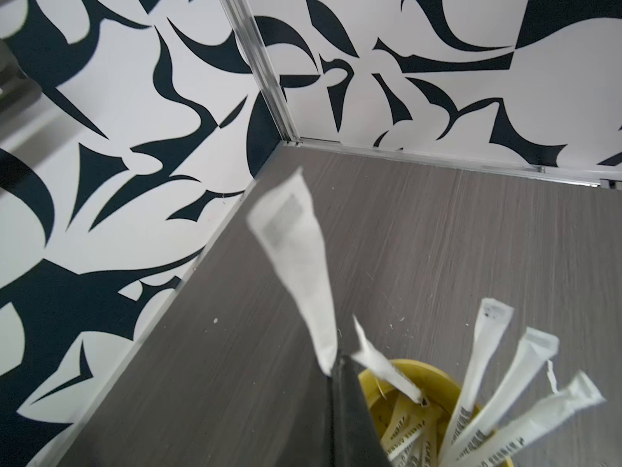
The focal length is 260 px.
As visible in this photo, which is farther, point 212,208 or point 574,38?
point 212,208

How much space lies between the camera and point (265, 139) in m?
0.635

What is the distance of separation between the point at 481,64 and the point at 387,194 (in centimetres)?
23.9

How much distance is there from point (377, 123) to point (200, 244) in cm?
44.4

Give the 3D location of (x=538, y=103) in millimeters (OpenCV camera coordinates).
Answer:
(365, -195, 389)

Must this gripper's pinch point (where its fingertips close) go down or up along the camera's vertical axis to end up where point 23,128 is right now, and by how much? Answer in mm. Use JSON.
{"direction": "up", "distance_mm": 163}

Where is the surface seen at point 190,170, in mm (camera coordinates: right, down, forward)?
(-223, -112, 499)

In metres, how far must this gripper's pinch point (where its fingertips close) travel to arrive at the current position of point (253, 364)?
0.330

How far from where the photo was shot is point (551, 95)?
14.65 inches

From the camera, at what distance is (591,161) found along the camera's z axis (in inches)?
16.31

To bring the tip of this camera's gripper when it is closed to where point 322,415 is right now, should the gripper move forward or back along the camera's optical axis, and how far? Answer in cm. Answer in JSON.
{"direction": "back", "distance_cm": 2.7}

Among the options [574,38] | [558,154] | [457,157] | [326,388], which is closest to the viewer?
[326,388]

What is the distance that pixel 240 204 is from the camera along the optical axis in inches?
23.00

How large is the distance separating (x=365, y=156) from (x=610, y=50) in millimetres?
374

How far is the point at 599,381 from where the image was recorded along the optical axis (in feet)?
0.870

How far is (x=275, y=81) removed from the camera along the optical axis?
598 mm

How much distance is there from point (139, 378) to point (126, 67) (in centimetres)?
43.7

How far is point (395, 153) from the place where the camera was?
0.573 meters

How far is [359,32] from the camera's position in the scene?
0.437m

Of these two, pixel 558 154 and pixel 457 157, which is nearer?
pixel 558 154

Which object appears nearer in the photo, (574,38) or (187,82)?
(574,38)

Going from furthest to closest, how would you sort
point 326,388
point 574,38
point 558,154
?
1. point 558,154
2. point 574,38
3. point 326,388

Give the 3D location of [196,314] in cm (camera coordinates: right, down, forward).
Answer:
(-19.3, 12.8, 46.3)

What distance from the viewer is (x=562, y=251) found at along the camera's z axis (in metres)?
0.340

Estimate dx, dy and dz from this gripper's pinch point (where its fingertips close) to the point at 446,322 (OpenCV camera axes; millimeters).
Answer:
(174, 63, 243)

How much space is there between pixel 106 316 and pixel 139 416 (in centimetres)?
15.0

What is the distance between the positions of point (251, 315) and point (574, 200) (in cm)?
52.7
